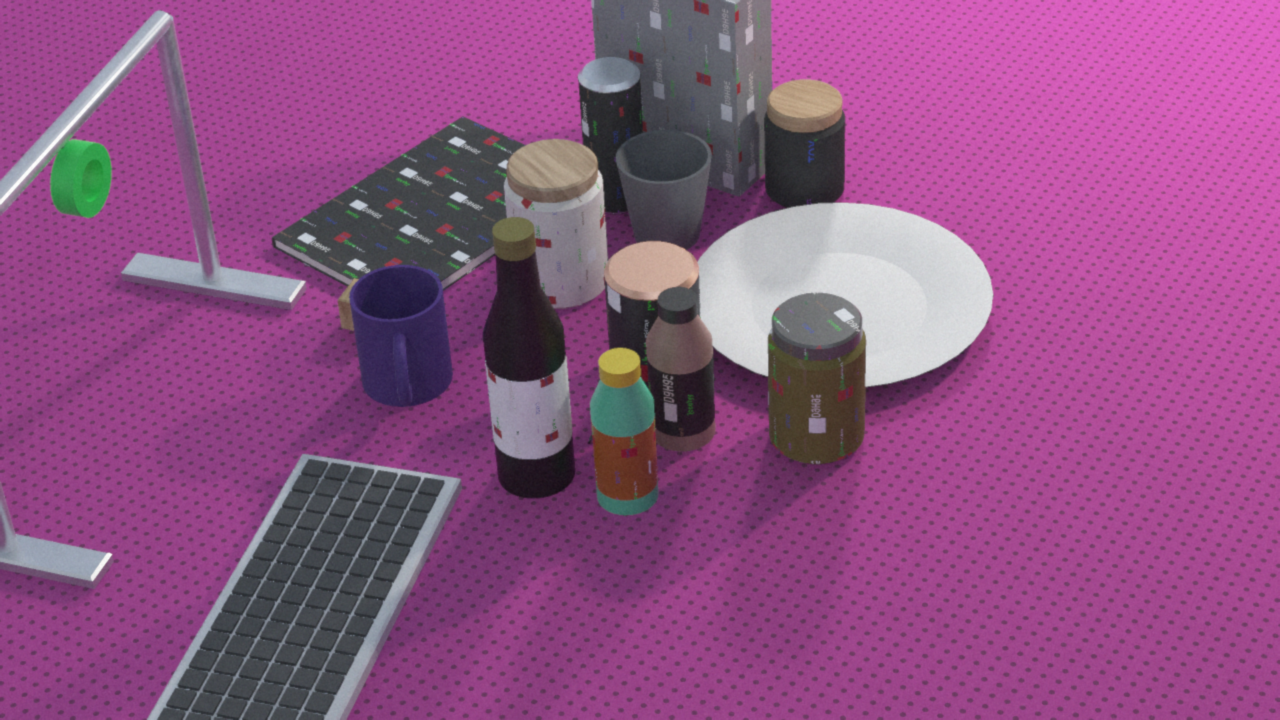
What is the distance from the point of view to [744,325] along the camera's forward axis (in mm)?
1984

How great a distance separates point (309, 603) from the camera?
1.741 meters

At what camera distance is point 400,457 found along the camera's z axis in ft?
6.191

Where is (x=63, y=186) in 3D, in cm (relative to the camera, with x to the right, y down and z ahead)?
(-42.4, -12.8, 178.2)

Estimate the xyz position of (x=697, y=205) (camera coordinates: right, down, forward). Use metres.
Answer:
(0.049, -0.131, 2.054)

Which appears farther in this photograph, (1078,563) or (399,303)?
(399,303)

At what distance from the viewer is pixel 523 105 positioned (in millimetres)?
2272

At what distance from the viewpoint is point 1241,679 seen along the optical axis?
166.6cm

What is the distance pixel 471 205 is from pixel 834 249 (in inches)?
12.72

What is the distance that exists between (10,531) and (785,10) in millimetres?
970

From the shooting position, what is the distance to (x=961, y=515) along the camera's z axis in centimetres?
180.7

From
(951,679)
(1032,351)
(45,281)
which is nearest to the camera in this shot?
(951,679)

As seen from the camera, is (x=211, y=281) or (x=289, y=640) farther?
(x=211, y=281)

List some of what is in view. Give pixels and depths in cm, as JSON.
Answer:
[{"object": "can", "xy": [610, 119], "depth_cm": 206.0}, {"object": "bottle", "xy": [623, 436], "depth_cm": 177.4}]

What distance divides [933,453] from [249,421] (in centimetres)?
54.1

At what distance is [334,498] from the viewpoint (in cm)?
183.2

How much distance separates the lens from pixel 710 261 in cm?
204.0

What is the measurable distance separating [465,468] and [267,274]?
12.60 inches
